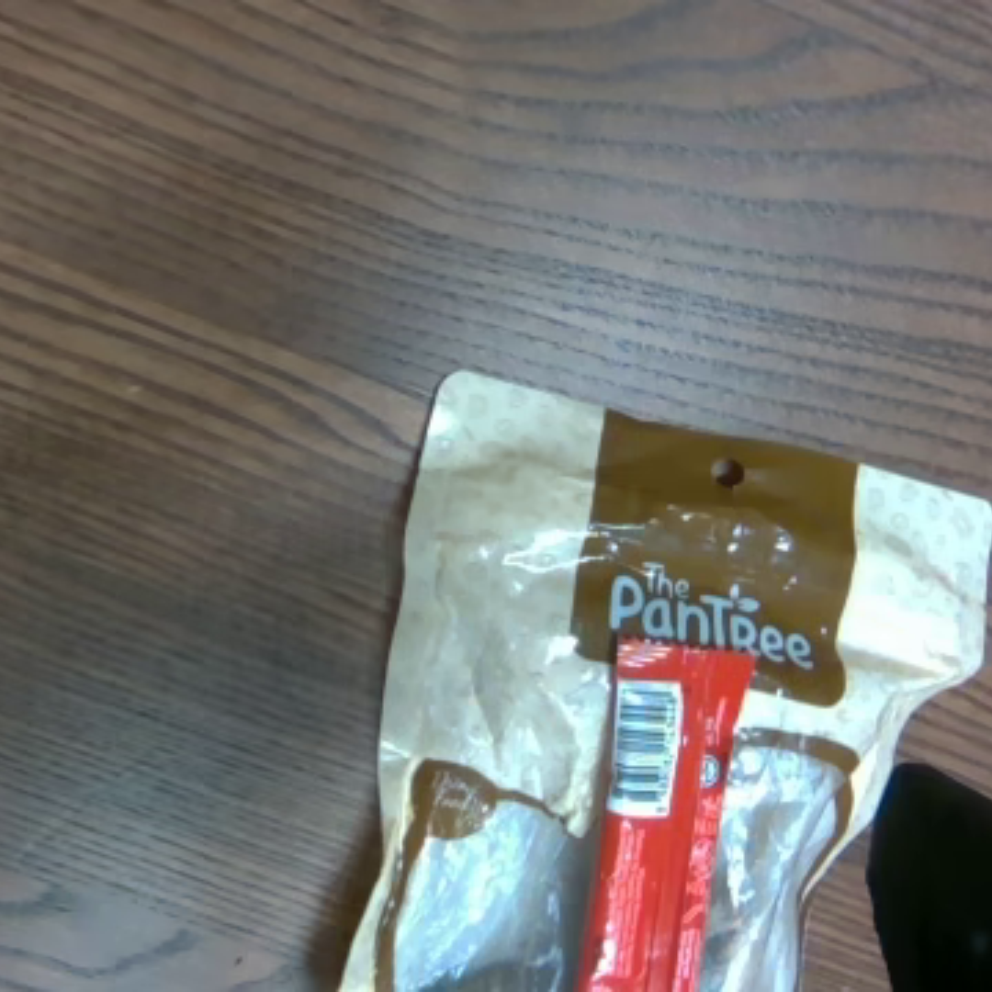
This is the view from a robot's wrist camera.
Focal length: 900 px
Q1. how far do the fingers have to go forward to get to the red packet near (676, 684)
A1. Roughly 101 mm.

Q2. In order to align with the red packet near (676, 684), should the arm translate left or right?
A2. Right.

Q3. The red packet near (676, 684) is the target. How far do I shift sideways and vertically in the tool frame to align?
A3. 71 mm right; 62 mm down.

